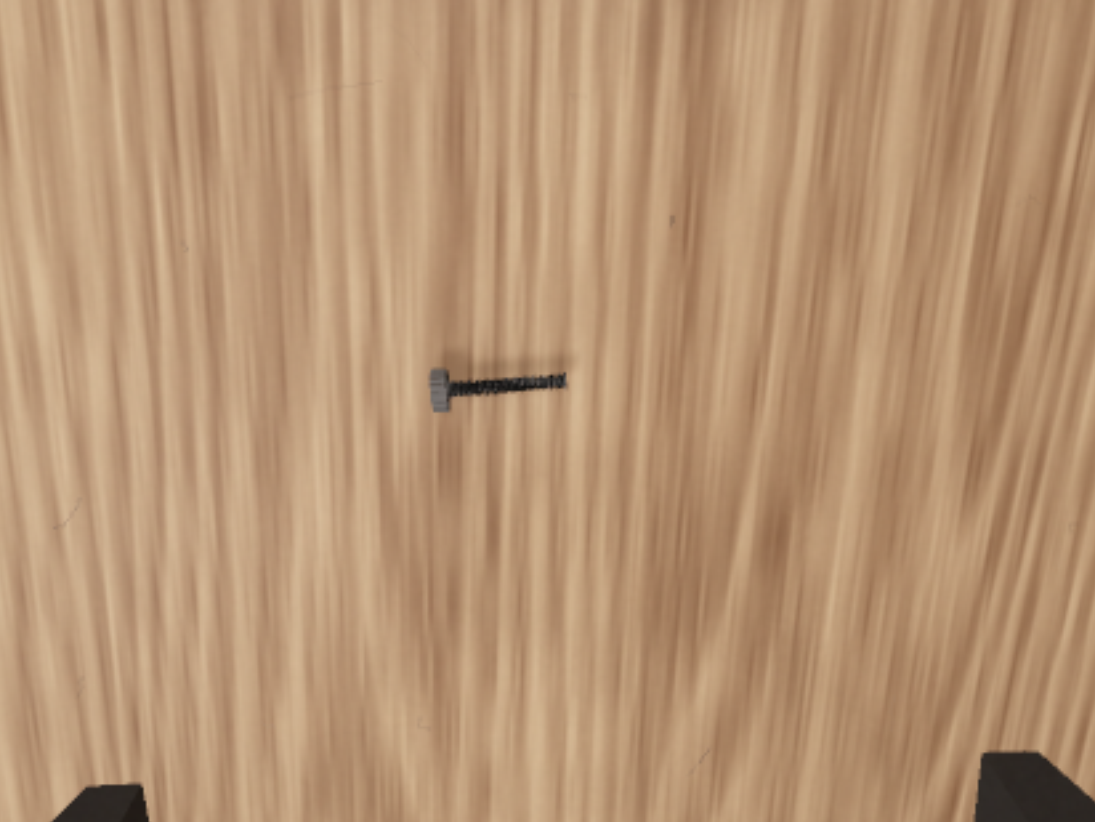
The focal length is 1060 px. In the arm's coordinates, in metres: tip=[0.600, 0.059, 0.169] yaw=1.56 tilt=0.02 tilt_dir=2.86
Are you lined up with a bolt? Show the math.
Bolt: pixel (455, 389)
Spot straight below the gripper: (544, 367)
Offset right in the image ≈ -0.014 m
Offset up in the image ≈ -0.001 m
Image right, in the arm's axes = (cos(yaw), sin(yaw)) = (cos(1.56), sin(1.56)) = (0.011, 1.000)
Image up, in the arm's axes = (-sin(yaw), cos(yaw)) = (-1.000, 0.011)
Move = offset right × image right + offset up × image up = -0.014 × (0.011, 1.000) + (-0.001) × (-1.000, 0.011) = (0.001, -0.014) m
New position = tip + move = (0.600, 0.059) + (0.001, -0.014) = (0.601, 0.045) m
Length of the move = √(0.001² + (-0.014)²) = 0.014 m
Lined up (within 0.02 m)? 0.014 < 0.02, so yes
